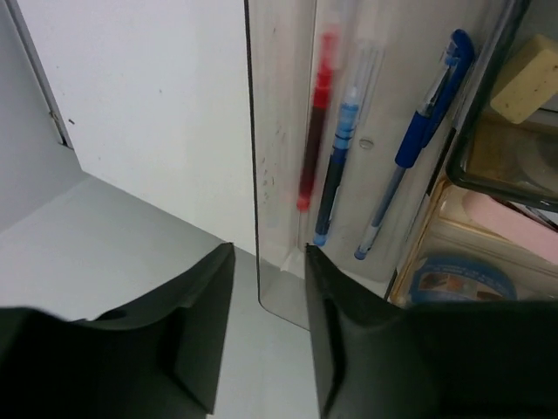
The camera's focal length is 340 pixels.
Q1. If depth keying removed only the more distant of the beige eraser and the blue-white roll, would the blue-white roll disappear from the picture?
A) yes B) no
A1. A

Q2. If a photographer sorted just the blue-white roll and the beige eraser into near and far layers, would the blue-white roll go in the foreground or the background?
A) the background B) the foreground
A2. A

